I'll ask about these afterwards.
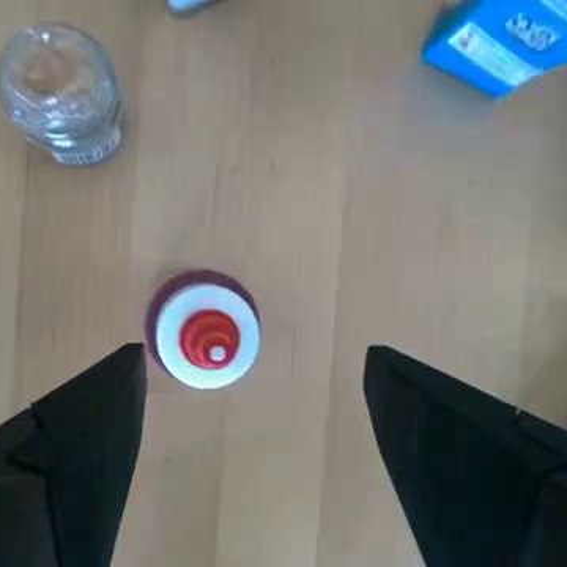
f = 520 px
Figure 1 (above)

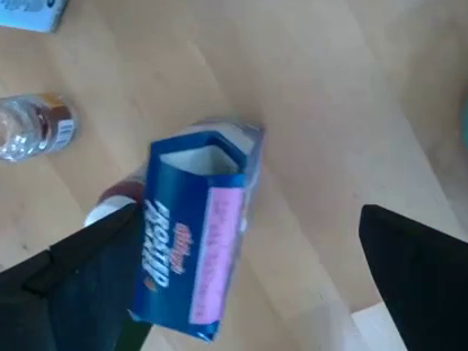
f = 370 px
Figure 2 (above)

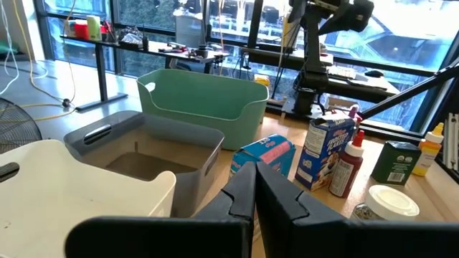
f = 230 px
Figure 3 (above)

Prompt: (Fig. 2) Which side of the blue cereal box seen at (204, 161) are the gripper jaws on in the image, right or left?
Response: right

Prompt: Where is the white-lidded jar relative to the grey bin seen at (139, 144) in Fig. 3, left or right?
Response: right

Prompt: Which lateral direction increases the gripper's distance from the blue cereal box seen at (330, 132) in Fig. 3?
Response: left

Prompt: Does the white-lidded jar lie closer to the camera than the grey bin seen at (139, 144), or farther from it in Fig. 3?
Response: closer

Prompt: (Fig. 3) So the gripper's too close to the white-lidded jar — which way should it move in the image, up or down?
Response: up

